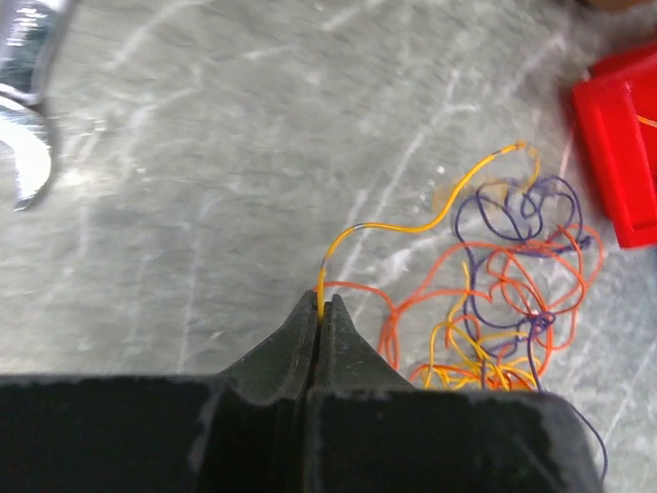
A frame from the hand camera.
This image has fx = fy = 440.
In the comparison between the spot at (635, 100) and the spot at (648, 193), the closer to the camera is the spot at (648, 193).
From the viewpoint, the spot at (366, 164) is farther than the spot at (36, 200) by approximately 60 millimetres.
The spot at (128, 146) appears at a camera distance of 196 millimetres.
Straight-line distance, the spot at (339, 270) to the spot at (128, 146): 118 millimetres.
